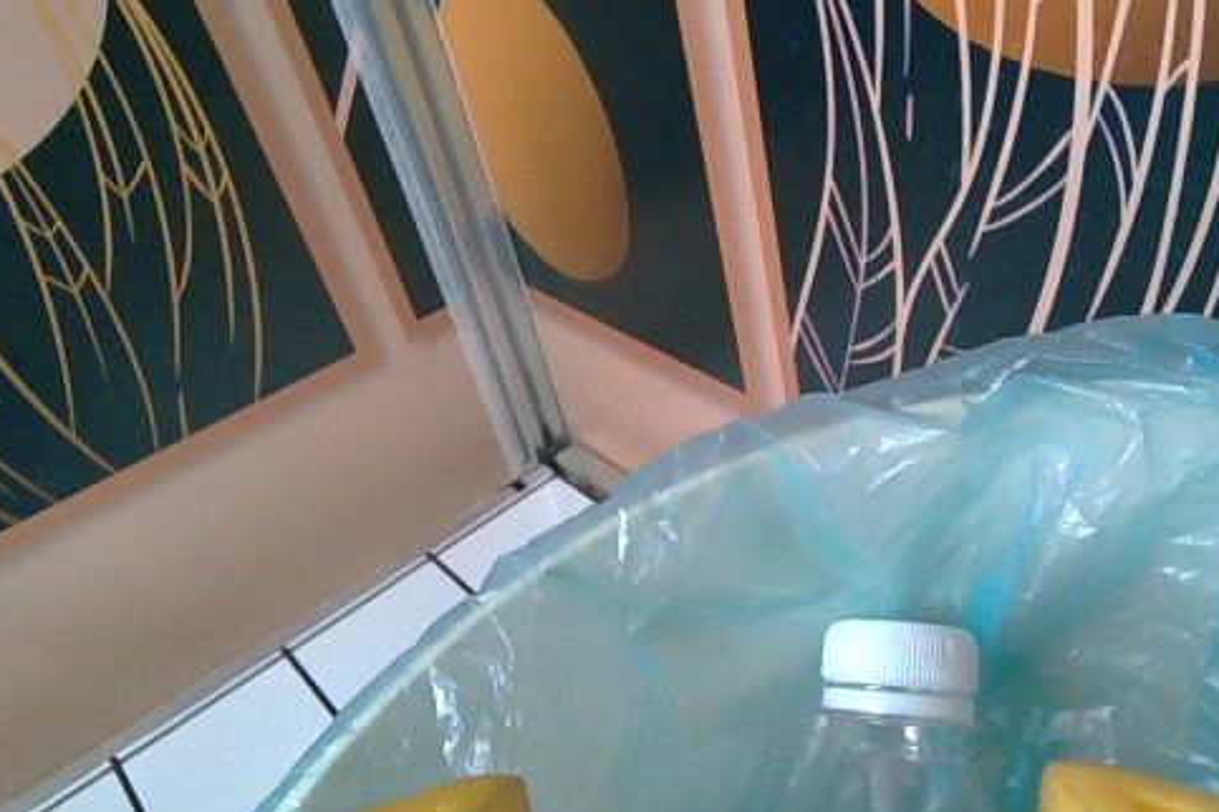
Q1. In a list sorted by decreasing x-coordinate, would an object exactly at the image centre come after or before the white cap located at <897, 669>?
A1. After.

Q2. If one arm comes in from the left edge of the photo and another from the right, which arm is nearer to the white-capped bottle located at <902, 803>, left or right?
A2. Right.

